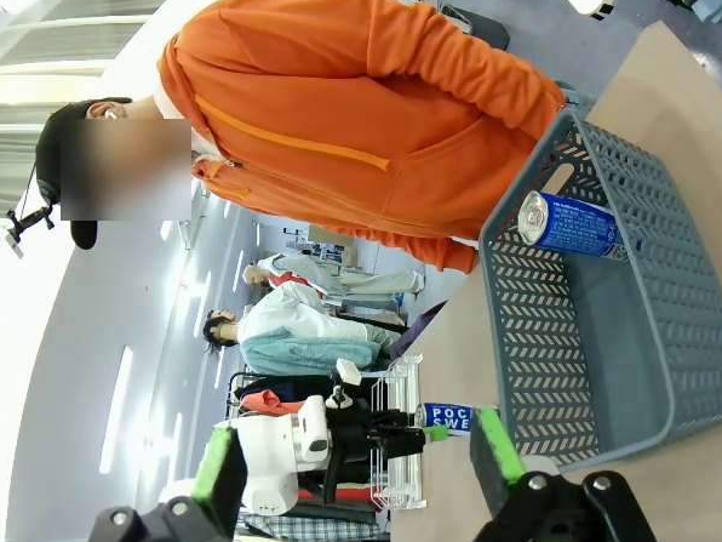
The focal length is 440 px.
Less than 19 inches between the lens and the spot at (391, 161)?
no
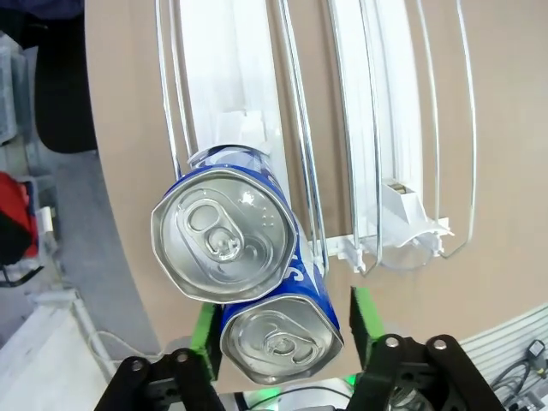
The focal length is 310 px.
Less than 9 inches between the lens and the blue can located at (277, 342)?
yes
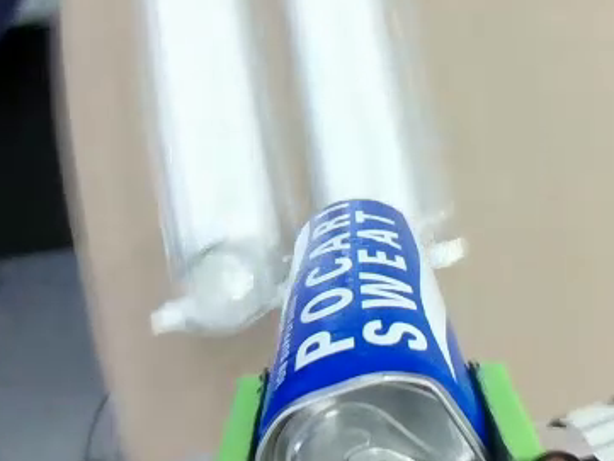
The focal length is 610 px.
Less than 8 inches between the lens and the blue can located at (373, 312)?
yes
